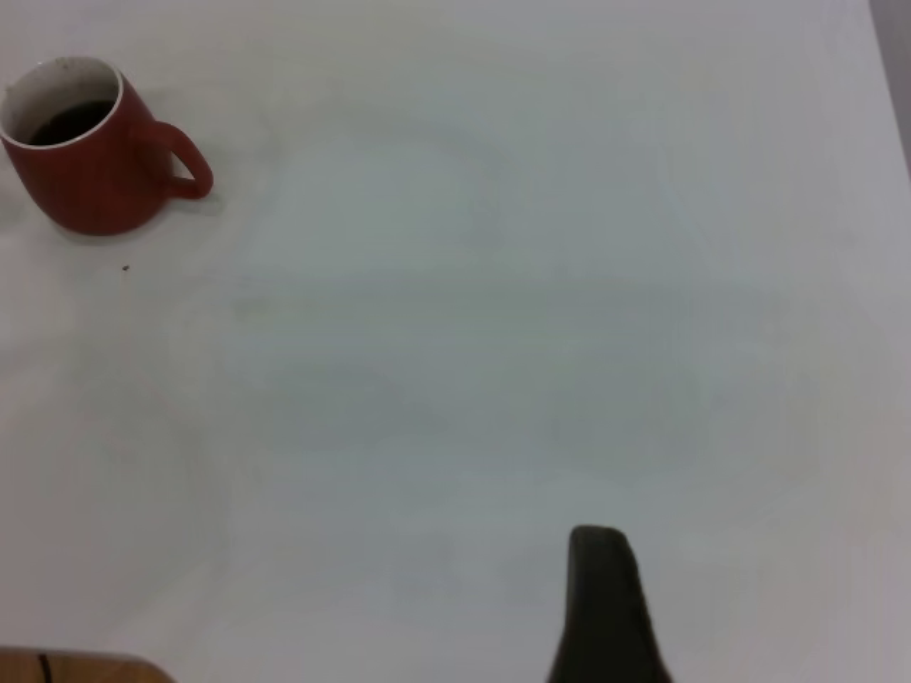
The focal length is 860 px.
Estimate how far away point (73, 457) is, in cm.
51.3
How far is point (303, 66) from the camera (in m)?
0.660
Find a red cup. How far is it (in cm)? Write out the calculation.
Pixel: (103, 181)
Edges: (41, 207), (144, 104)
Size in the image = √((144 - 41)² + (207 - 104)²) = 146 px
Physical size ≈ 9.7 cm
Distance = focal length · physical size / size in the image = 860 · 9.7 / 146 = 57.1 cm
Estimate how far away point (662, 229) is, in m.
0.579
